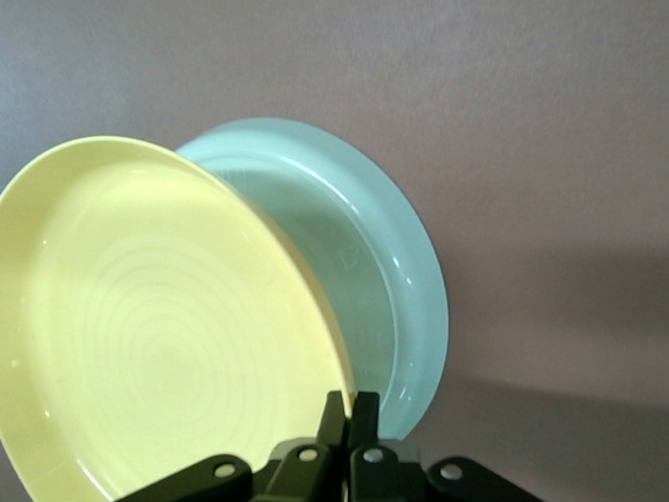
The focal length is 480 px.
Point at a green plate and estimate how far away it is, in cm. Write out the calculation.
Pixel: (360, 262)
Edges: (252, 119), (439, 380)
Apparent size = sqrt((439 - 252)^2 + (380 - 119)^2) = 321 px
Physical size ≈ 14.7 cm
Depth = focal length * physical size / apparent size = 480 * 14.7 / 321 = 22.0 cm
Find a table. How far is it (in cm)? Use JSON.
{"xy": [604, 102], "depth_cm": 17.0}
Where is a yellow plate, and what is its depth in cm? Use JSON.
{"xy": [140, 336], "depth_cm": 18.9}
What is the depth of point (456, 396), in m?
0.212
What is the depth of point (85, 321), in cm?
19.7
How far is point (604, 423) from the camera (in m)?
0.191
